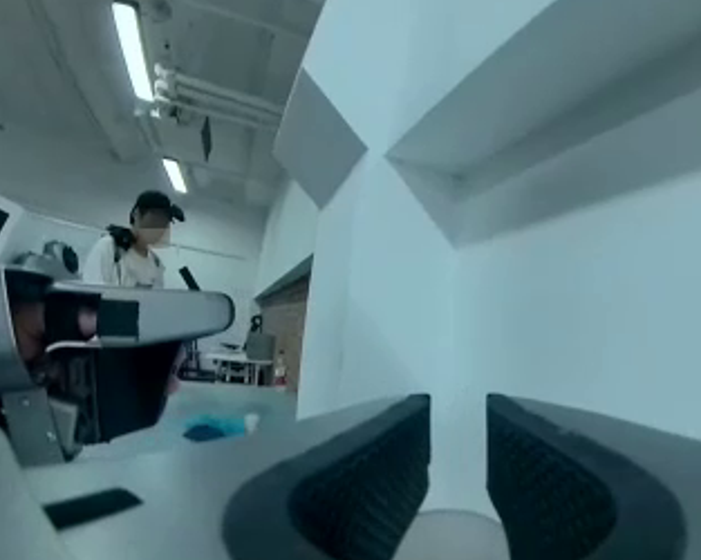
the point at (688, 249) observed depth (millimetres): 196
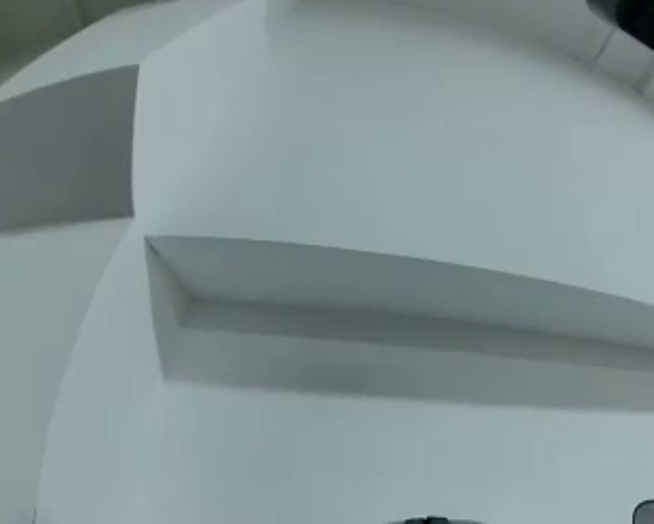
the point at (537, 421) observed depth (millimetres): 392
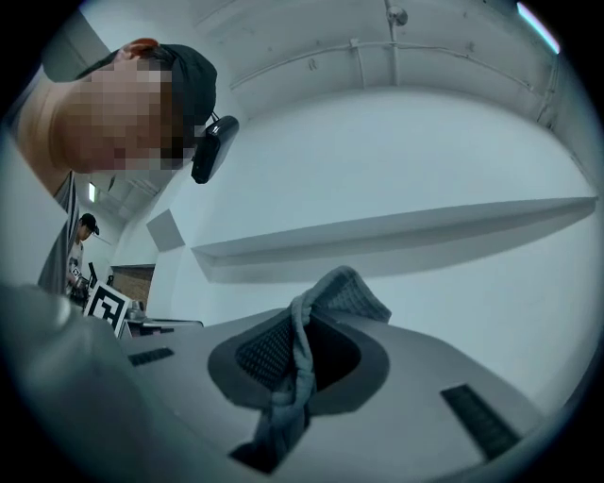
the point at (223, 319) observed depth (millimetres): 566
